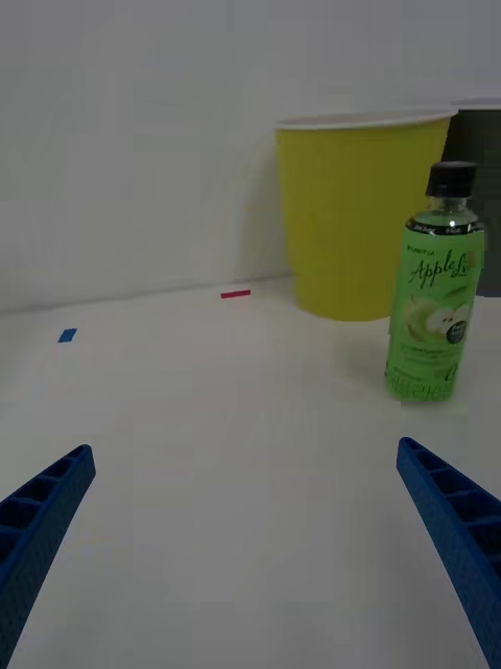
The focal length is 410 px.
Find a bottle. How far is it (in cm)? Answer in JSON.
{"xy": [443, 256], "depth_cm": 30.3}
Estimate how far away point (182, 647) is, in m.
0.220
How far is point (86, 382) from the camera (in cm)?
47.2
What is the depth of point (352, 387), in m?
0.416
